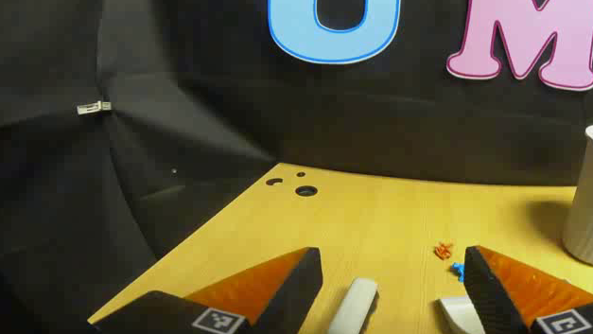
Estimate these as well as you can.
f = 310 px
[INFO] the point at (x=367, y=77) z distance from camera: 588mm.
[INFO] camera depth of the point at (x=273, y=218): 600mm.
[INFO] the point at (x=355, y=8) z distance from camera: 507mm.
